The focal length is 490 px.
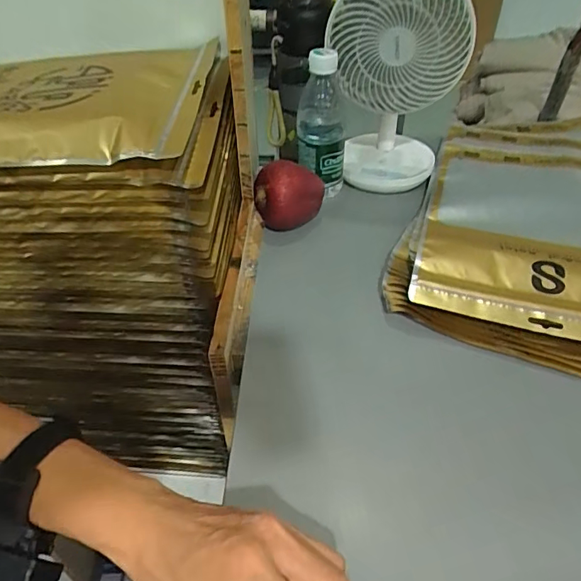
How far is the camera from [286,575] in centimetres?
26.6

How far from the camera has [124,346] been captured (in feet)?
1.840

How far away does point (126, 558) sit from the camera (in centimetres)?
27.8

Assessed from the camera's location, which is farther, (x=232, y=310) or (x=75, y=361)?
(x=75, y=361)

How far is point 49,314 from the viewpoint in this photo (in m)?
0.531

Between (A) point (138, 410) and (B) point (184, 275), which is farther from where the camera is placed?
(A) point (138, 410)

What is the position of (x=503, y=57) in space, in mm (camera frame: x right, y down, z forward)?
(502, -548, 1149)

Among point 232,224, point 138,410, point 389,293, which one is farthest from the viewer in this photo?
point 138,410

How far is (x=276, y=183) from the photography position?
53.8 cm

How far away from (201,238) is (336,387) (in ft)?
0.608

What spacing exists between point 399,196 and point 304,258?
17.8 cm

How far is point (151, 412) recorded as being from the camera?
64.0 centimetres

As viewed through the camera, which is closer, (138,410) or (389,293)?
(389,293)

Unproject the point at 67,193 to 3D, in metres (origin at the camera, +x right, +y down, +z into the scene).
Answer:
(-0.197, -0.085, 0.433)

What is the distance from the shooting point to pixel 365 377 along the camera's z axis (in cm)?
45.1

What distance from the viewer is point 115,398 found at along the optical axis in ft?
2.047

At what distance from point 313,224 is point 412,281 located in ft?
0.586

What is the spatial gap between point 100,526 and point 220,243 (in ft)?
0.928

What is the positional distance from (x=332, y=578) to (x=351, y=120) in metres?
0.502

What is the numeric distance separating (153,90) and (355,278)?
290 millimetres

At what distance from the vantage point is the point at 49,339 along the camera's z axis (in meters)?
0.559

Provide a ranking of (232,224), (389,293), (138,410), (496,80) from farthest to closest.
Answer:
(496,80)
(138,410)
(232,224)
(389,293)

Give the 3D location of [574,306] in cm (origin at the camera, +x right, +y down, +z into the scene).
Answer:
(25.8, 1.5, 44.4)
